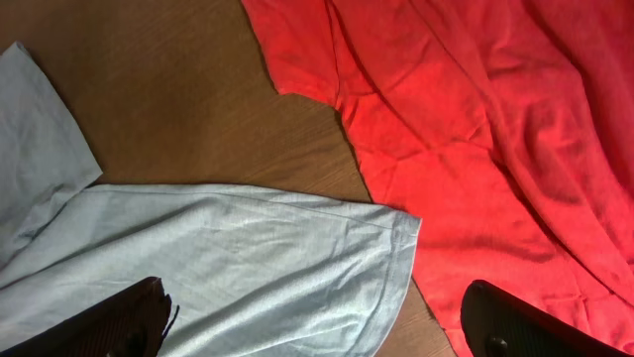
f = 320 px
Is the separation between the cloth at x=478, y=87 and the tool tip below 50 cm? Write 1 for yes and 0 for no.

1

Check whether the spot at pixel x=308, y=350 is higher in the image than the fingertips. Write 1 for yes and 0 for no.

0

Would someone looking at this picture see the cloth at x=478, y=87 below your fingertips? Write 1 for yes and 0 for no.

0

